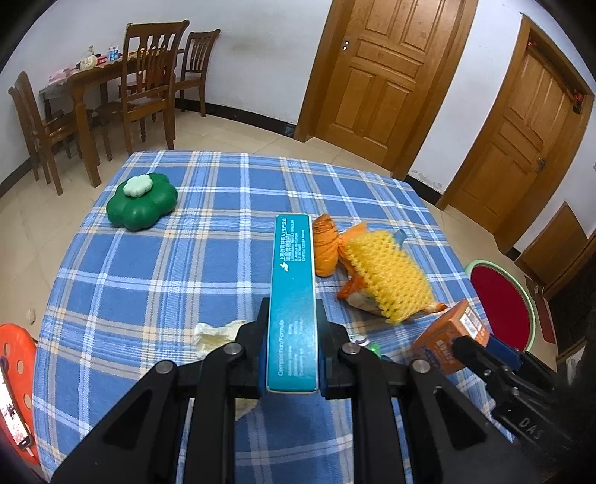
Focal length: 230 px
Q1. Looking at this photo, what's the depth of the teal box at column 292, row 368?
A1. 7.4 cm

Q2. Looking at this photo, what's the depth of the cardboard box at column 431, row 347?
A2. 14.8 cm

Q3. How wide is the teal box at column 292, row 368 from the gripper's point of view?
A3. 1.8 cm

